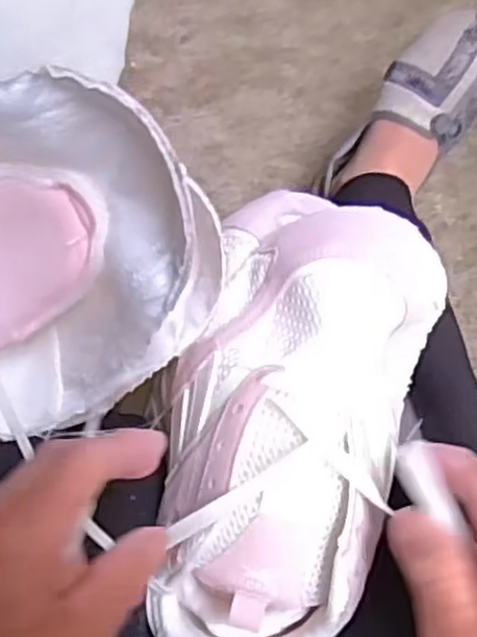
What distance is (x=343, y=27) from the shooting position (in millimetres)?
823

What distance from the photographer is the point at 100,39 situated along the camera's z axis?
808mm

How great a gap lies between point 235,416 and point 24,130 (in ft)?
0.469

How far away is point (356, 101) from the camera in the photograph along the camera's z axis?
31.43 inches

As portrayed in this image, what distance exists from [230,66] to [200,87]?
0.037m

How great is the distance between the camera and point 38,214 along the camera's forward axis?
12.67 inches

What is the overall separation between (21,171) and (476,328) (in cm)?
54.6

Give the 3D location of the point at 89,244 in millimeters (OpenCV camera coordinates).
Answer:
(-66, -31, 322)

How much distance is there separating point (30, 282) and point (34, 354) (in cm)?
5.6

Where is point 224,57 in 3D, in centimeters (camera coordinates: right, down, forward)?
(-1.9, -26.7, 81.7)

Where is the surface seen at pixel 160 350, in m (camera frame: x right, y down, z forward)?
(-0.035, 0.015, 0.326)

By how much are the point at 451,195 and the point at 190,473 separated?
1.816ft

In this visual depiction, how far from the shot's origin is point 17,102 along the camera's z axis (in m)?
0.274

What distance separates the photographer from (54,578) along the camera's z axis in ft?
0.727

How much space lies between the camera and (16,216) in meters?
0.326

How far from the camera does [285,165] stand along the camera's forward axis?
30.39 inches

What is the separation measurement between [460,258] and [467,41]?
221 mm

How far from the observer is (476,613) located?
26.0 cm
